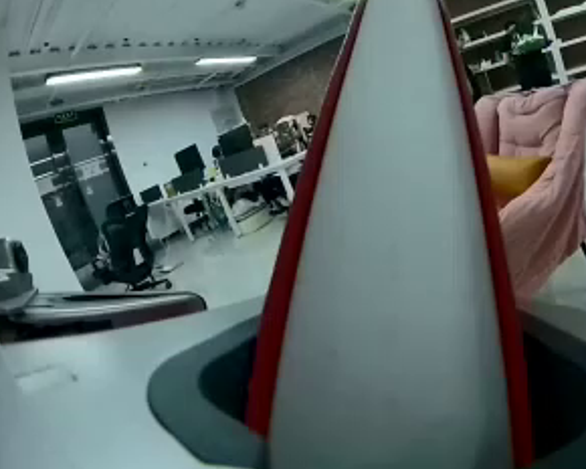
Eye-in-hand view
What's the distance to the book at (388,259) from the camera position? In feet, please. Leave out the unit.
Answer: 0.3
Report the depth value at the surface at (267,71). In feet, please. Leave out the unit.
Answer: 19.1
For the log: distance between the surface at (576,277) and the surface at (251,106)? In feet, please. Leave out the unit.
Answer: 21.8
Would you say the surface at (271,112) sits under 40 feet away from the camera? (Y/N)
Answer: Y.
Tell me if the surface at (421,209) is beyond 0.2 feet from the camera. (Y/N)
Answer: Y.
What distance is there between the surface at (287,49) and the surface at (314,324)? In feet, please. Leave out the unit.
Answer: 20.6
